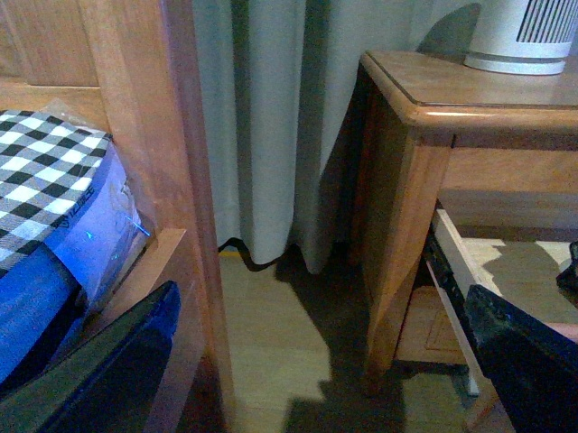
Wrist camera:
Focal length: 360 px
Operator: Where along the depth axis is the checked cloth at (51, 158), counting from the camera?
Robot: ~23.5 centimeters
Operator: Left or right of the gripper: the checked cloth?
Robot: Left
